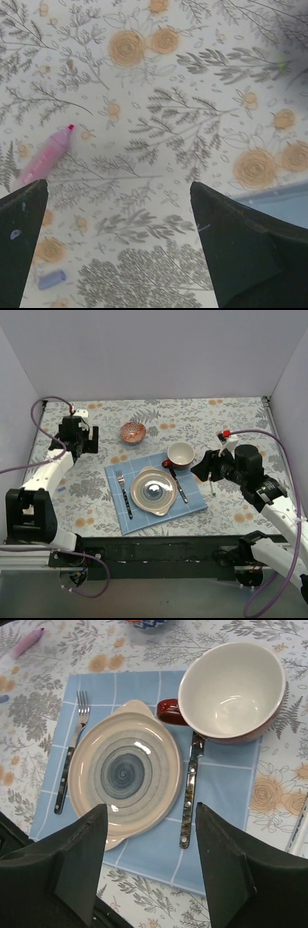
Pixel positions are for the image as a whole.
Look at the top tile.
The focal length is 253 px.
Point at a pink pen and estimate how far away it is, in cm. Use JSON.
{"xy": [45, 157], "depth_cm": 28.0}
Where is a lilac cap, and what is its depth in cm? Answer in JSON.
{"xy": [52, 279], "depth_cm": 29.0}
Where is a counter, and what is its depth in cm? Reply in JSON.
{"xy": [177, 96], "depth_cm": 26.0}
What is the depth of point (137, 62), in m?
0.266
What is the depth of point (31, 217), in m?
0.124
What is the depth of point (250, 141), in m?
0.250
